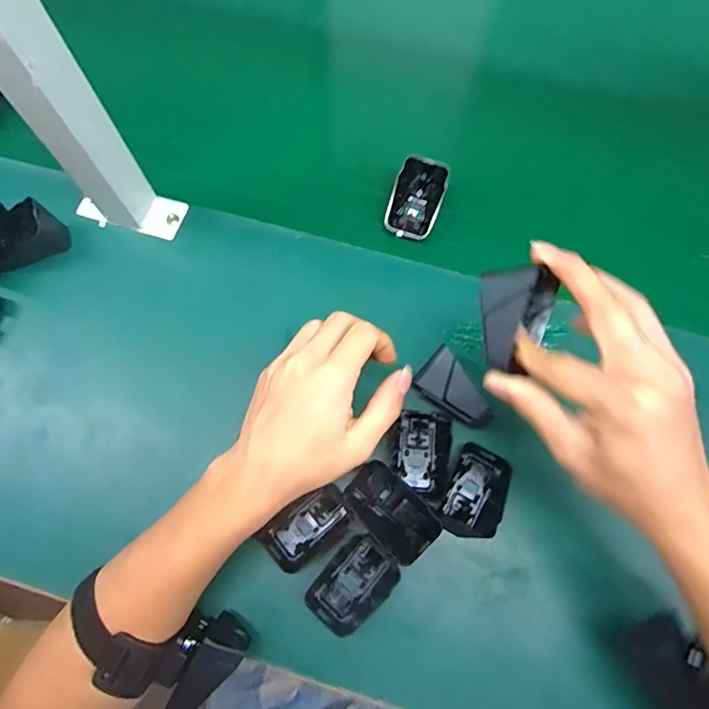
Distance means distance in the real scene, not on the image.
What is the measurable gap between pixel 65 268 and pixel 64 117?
0.156 metres

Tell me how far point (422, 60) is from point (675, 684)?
829 millimetres

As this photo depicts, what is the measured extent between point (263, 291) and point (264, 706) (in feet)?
1.265

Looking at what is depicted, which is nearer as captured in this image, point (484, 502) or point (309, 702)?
point (484, 502)

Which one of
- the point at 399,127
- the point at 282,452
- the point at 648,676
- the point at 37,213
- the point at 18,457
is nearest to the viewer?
the point at 282,452

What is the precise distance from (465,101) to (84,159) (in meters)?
0.619

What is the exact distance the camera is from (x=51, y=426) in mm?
417

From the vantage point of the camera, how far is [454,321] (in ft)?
1.456

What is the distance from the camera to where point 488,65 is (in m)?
0.778

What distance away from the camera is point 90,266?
47.7 centimetres

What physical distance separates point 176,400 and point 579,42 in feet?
2.465

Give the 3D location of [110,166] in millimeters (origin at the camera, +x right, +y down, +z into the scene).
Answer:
(-208, -160, 426)

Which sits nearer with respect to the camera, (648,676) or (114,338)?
(648,676)

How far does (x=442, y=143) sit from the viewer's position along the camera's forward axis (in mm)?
847

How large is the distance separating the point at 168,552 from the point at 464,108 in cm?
78.7

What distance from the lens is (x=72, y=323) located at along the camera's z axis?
45.6 cm

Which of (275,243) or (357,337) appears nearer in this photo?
(357,337)

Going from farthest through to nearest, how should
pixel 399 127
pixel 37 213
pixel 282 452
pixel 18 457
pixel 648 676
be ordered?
pixel 399 127 > pixel 37 213 > pixel 18 457 > pixel 648 676 > pixel 282 452

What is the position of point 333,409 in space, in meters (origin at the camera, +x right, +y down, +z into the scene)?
(-0.013, 0.034, 0.305)

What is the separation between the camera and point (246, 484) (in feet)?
0.981

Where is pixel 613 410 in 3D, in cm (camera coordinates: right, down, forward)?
(12.5, 2.7, 24.3)

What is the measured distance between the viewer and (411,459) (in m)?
0.408

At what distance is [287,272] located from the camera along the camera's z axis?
47.1 cm
